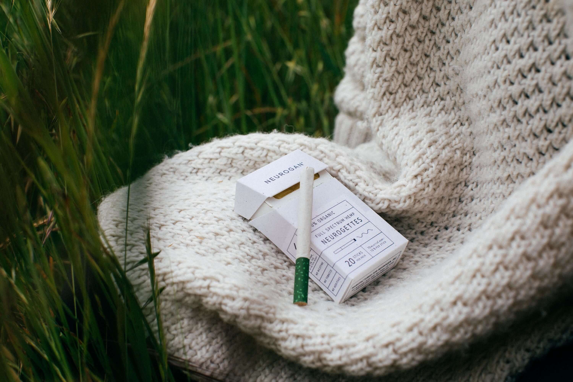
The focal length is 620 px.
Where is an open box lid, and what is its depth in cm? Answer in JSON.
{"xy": [271, 181], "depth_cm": 32.3}
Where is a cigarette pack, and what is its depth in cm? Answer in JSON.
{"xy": [331, 224], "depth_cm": 32.0}
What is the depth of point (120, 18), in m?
0.29
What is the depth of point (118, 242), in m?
0.31
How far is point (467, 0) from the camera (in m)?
0.33
